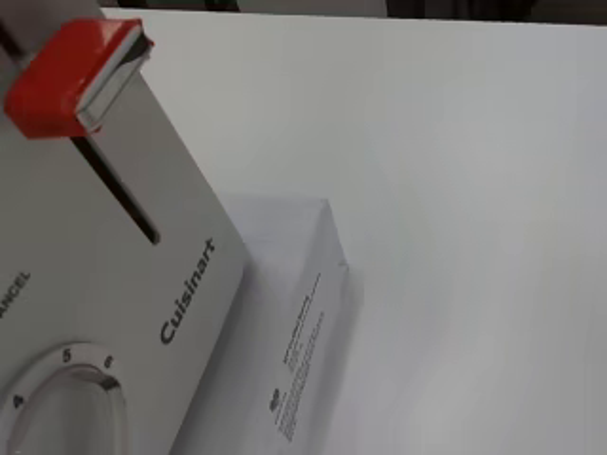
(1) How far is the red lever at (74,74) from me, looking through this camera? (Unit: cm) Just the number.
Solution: 12.8
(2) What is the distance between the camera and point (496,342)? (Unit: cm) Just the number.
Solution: 26.3
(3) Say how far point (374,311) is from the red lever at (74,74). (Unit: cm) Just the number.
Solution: 19.6
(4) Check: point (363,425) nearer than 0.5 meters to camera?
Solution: Yes.
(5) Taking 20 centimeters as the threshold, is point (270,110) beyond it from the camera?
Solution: Yes.
